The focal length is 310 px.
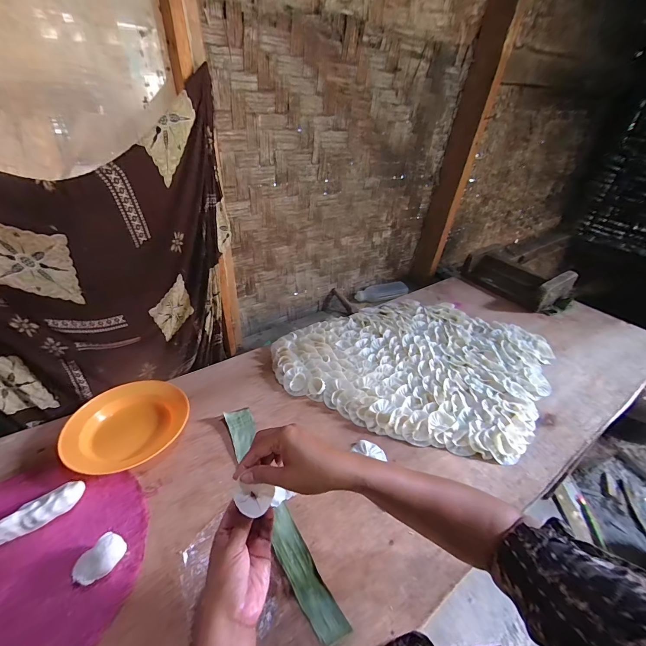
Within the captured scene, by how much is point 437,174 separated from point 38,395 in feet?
4.163

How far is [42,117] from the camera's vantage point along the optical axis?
20.22 inches

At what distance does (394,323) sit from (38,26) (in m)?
0.922

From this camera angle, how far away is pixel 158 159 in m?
0.542

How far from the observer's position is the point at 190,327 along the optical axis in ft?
2.438

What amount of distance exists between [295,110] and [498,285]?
2.985ft

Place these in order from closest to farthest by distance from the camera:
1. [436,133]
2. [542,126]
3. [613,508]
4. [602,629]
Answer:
1. [602,629]
2. [436,133]
3. [542,126]
4. [613,508]

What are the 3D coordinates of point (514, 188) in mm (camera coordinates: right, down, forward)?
(837, -590, 1352)

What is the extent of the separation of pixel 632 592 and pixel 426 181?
112.9 centimetres

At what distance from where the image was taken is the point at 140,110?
0.561 m

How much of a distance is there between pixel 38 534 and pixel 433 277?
133.8 centimetres

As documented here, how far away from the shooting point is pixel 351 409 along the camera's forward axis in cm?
69.4

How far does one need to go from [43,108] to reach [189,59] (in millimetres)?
252

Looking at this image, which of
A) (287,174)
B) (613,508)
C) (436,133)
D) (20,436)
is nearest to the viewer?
(20,436)

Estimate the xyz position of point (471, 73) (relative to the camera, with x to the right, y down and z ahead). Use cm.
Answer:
(43.1, -72.6, 89.9)

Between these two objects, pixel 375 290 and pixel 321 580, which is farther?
pixel 375 290

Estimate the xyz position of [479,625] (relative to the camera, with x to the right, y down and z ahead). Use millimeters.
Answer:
(550, 1058, 1082)

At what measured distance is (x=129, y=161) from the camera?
519 mm

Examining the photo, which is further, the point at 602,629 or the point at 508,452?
the point at 508,452

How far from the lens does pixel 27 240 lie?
0.495 metres

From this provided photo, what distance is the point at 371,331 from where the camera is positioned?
90.8 cm

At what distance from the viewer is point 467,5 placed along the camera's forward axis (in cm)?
80.4
